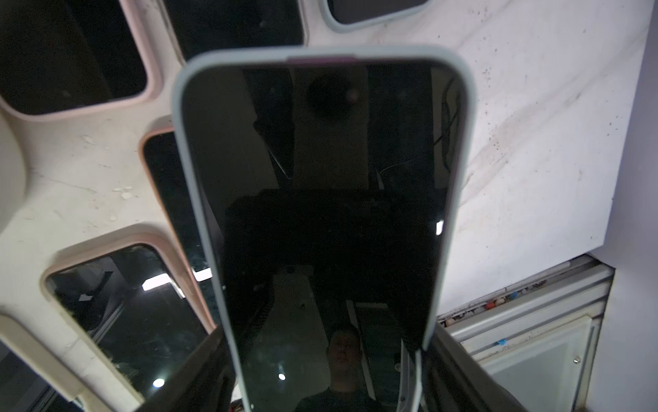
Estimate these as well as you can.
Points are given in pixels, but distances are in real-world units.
As the crow flies, point x=348, y=363 to point x=116, y=149 is 0.173 m.
Point x=537, y=316 appears at a camera distance of 0.280 m.
Of point x=116, y=149 and point x=484, y=189, the one nearer the lens is point x=116, y=149.
